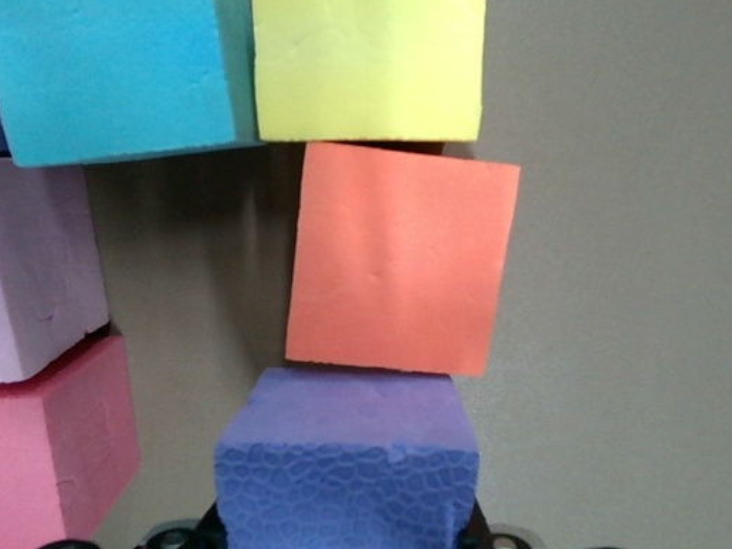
camera-to-surface at (542, 246) distance (millimeters)	213
the surface at (552, 257) depth estimate (millimeters)	213
the surface at (552, 257) to the surface at (430, 308) straight line (millimeters)	83
nearest to cam (the surface at (13, 149)|the surface at (610, 424))	surface at (13, 149)
range to the surface at (430, 308) (millimeters)	153
camera-to-surface at (539, 128) distance (millimeters)	203
measured depth of the surface at (710, 338) (millimeters)	222
